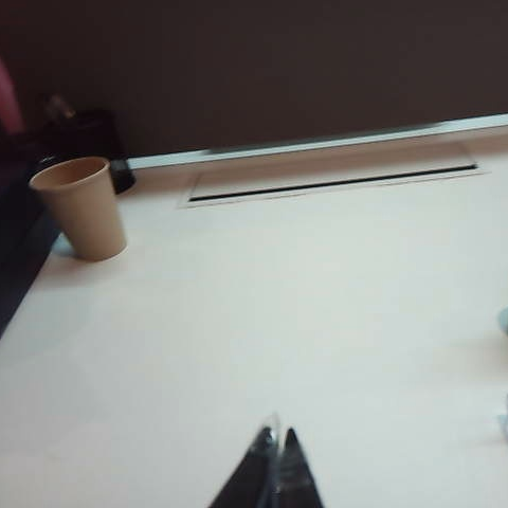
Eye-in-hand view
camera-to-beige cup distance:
461 mm.
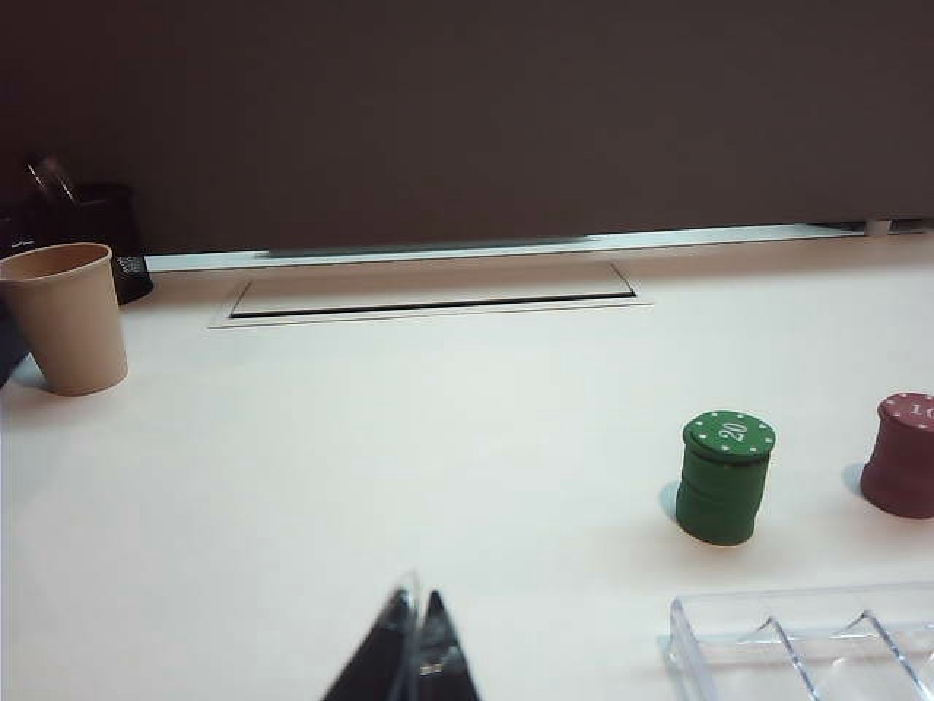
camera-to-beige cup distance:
432 mm.
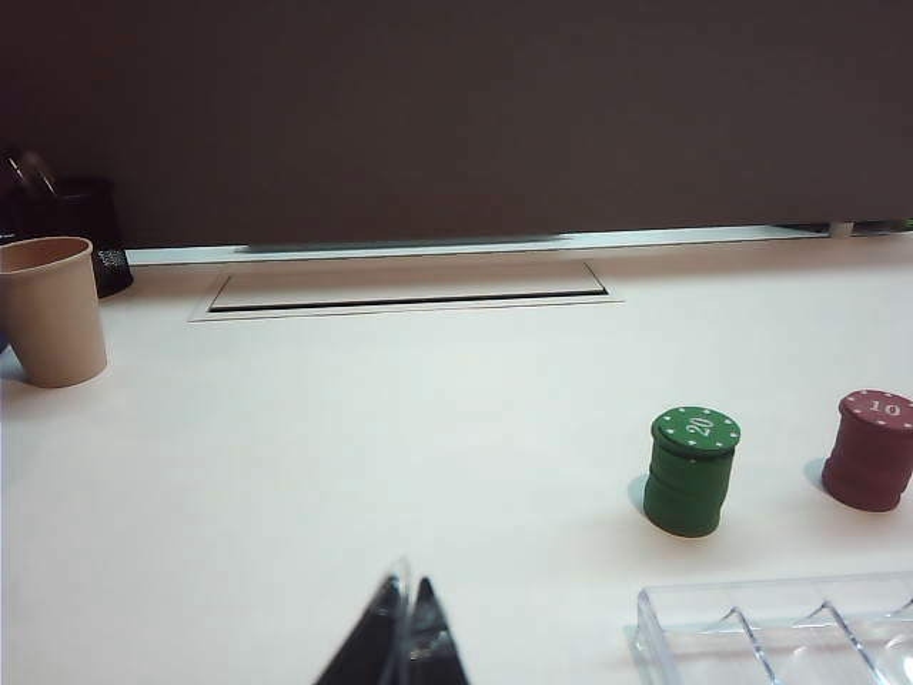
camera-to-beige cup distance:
437 mm.
